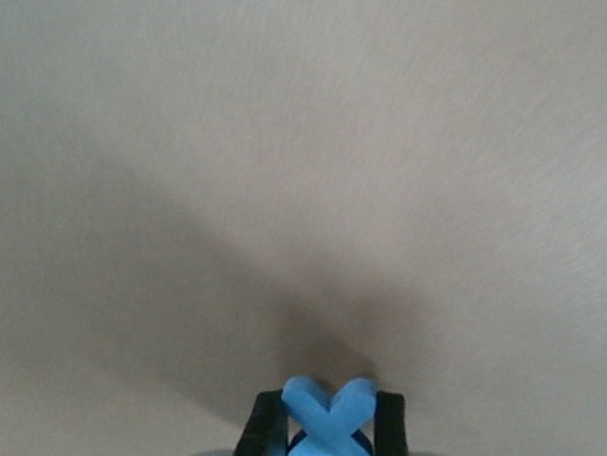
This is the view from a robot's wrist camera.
Check whether the distance from the camera to point (x=68, y=289) is below 9.1 cm. Return a boolean.
False
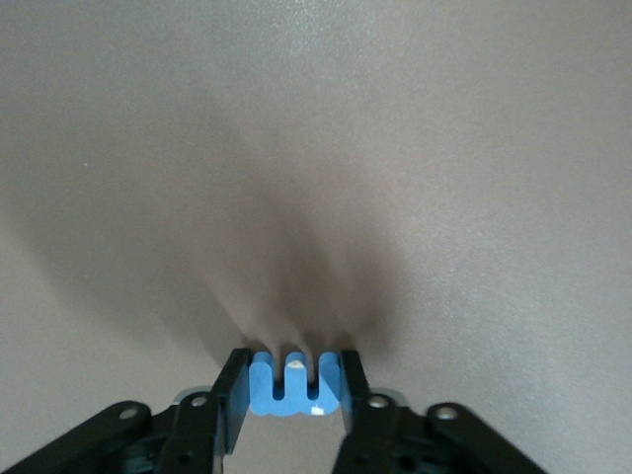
Check whether the distance from the camera to point (x=300, y=459) is below 40 cm. Return a boolean.
True
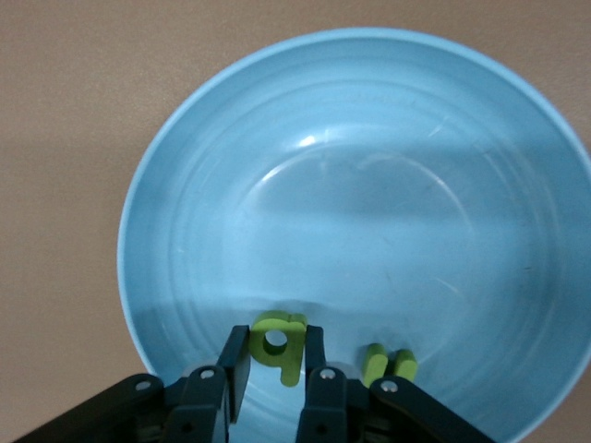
Check whether the distance from the camera to point (x=267, y=114) is below 20 cm. Return a boolean.
True
